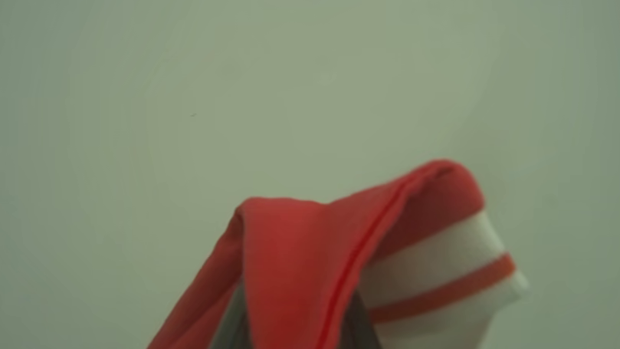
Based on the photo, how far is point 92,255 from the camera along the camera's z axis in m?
0.451

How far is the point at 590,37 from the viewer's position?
873 millimetres

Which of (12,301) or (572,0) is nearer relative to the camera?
(12,301)

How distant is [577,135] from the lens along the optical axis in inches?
36.37

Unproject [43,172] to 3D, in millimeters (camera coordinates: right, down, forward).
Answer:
(-300, -2, 415)

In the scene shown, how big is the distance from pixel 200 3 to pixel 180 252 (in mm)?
318

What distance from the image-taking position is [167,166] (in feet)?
1.567

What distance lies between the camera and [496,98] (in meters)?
0.753

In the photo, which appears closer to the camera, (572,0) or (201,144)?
(201,144)

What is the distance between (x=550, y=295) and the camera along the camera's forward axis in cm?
100.4

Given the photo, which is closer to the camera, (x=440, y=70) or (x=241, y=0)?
(x=241, y=0)

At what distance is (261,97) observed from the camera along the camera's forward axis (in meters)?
0.521

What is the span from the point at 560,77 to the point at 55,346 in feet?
3.518

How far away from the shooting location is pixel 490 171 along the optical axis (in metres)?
0.778

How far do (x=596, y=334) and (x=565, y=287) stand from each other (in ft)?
1.005

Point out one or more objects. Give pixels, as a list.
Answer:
- clothing (297, 261)

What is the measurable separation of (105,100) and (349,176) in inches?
14.11

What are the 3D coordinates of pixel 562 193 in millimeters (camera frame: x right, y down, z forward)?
(646, 48, 934)
